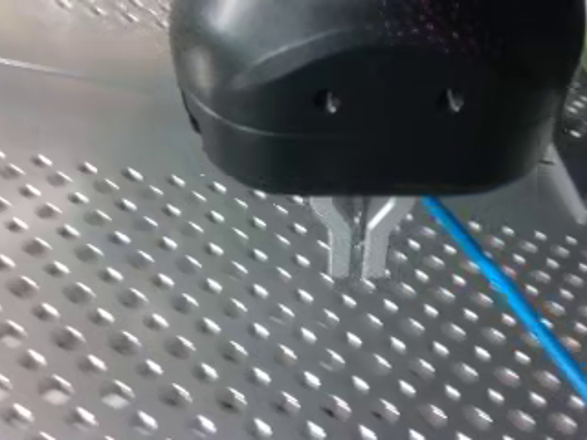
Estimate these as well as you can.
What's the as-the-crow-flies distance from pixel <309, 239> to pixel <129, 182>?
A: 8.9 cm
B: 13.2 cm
A
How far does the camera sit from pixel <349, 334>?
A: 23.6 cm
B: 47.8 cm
A
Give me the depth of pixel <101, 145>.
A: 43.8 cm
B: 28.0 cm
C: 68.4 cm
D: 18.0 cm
B
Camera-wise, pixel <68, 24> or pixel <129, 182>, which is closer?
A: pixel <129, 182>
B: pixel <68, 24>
A
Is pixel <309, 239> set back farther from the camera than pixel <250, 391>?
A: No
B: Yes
B
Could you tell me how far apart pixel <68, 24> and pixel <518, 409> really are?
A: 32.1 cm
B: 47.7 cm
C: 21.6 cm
A
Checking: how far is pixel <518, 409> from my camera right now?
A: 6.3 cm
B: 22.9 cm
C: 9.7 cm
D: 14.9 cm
B
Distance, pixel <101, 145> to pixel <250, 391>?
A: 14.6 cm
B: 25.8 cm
A
